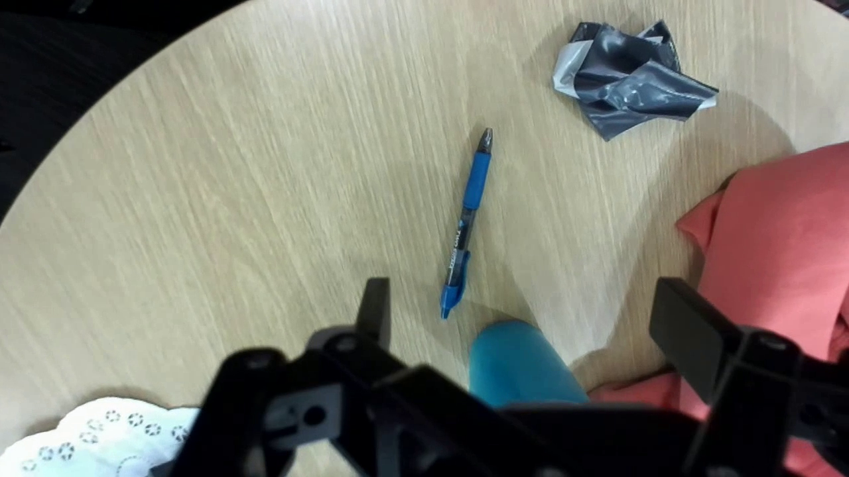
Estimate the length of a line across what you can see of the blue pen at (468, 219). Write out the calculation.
Actual size ≈ 13.7 cm
Edges: (446, 319), (489, 128)
Size in pixels = sqrt((489 - 446)^2 + (319 - 128)^2) = 196 px
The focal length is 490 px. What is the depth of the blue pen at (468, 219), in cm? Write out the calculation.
Distance = focal length * actual size / size in pixels = 490 * 13.7 / 196 = 34.2 cm
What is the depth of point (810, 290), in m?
0.30
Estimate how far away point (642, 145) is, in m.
0.33
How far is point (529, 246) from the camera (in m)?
0.35
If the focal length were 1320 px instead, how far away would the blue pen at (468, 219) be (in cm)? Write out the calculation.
Distance = focal length * actual size / size in pixels = 1320 * 13.7 / 196 = 92.3 cm
